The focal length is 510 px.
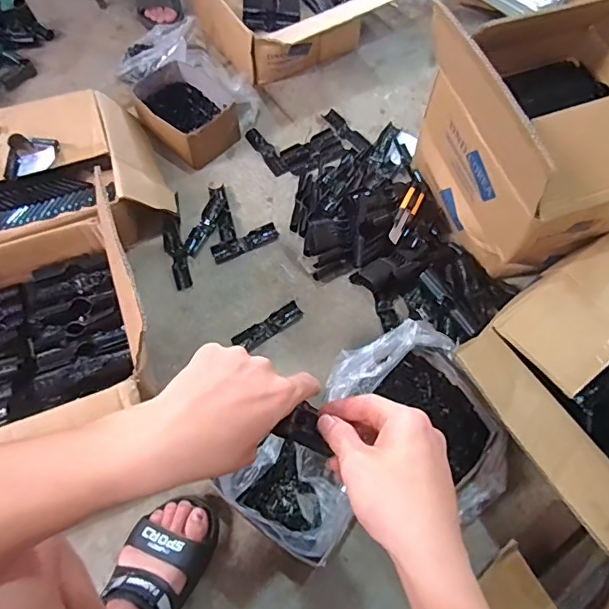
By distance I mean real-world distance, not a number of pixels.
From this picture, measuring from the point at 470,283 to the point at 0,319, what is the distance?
0.790m

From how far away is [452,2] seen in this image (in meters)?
1.244

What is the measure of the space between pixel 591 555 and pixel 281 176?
784 mm

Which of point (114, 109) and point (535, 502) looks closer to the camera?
point (535, 502)

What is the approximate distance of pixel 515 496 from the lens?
0.782 meters

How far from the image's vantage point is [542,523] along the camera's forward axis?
0.758 m

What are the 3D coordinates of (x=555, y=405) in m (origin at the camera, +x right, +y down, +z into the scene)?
(0.326, 0.129, 0.690)

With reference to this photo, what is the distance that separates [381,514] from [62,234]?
70.4cm

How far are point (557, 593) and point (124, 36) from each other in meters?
1.394

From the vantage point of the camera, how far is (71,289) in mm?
806

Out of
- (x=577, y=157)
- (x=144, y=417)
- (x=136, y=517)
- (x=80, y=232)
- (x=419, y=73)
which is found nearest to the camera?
(x=144, y=417)

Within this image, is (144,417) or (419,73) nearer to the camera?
(144,417)

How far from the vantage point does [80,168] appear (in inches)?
35.90

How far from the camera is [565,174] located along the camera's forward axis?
68.9 centimetres

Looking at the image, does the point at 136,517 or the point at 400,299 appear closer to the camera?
the point at 136,517

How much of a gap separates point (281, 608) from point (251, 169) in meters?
0.754

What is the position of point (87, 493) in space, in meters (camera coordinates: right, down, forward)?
(-0.130, 0.112, 0.312)

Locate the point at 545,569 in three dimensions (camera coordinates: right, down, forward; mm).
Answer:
(320, 350, 726)

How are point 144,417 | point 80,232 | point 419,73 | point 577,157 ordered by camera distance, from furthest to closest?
1. point 419,73
2. point 80,232
3. point 577,157
4. point 144,417

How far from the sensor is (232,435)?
0.350 meters

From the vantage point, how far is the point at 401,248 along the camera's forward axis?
88.7 cm

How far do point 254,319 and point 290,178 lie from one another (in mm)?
306

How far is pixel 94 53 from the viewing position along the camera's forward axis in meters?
1.180
